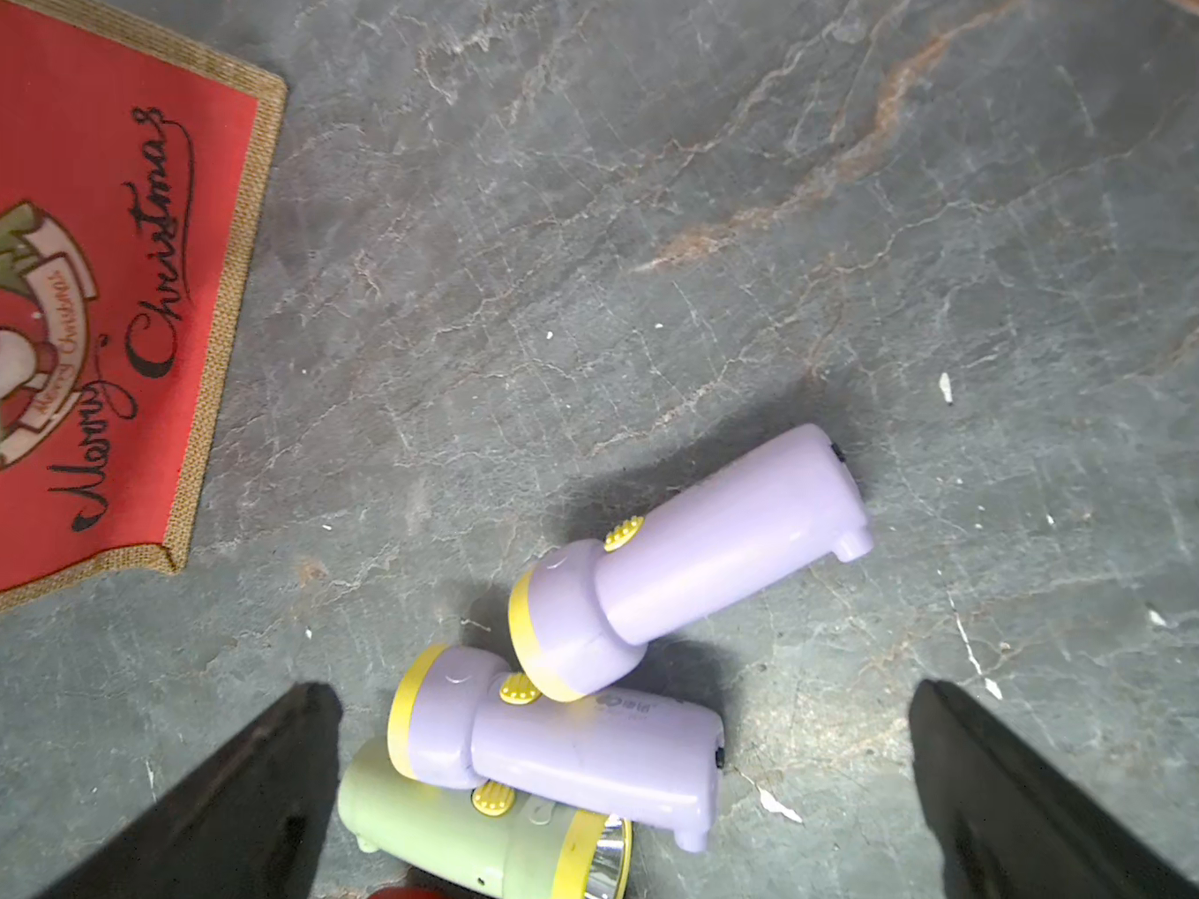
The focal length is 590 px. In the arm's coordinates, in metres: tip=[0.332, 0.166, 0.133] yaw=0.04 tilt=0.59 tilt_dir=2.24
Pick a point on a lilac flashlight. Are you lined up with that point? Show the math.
Lilac flashlight: at (760, 519)
Where the gripper would land: (740, 557)
Error right in the image ~ 0.005 m
Error up in the image ~ 0.012 m
Image right, in the arm's axes = (cos(yaw), sin(yaw)) = (cos(0.04), sin(0.04)) = (0.999, 0.040)
Image up, in the arm's axes = (-sin(yaw), cos(yaw)) = (-0.040, 0.999)
Move = error right * image right + error up * image up = 0.005 * (0.999, 0.040) + 0.012 * (-0.040, 0.999) = (0.005, 0.012) m
Goal = tip + move = (0.332, 0.166) + (0.005, 0.012) = (0.337, 0.178) m
Distance to move = sqrt(0.005**2 + 0.012**2) = 0.013 m
Lined up (within 0.02 m)? 0.013 < 0.02, so yes
